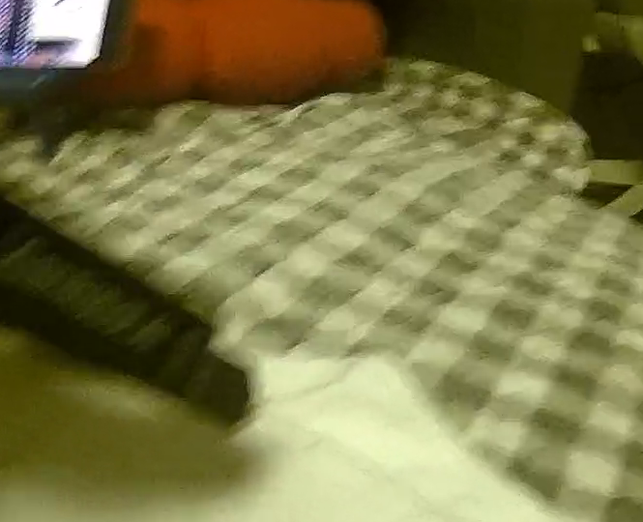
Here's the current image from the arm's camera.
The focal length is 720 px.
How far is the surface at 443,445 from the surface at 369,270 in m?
0.120 metres
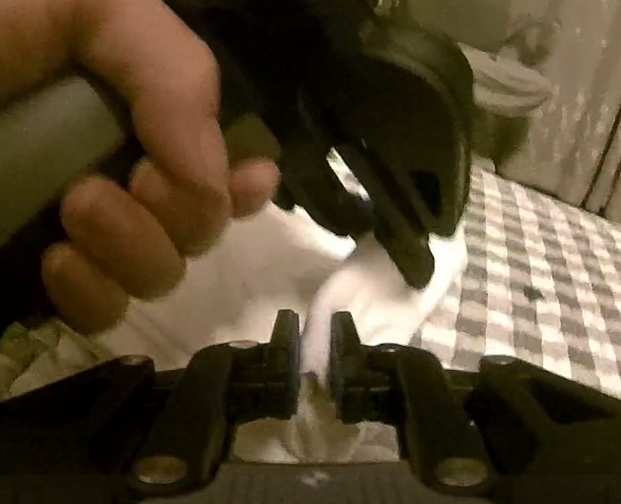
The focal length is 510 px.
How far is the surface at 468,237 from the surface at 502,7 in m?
1.625 metres
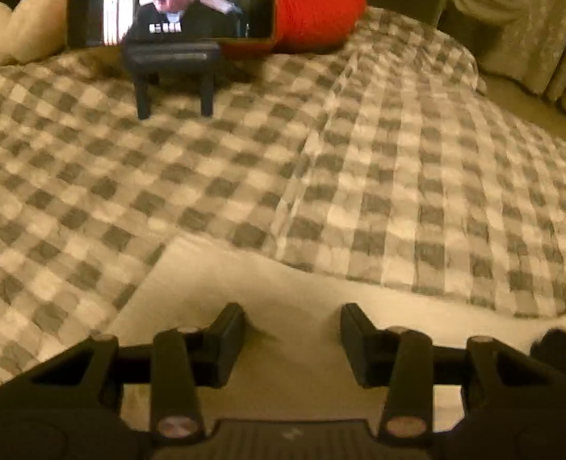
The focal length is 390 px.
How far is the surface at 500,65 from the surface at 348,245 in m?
1.788 metres
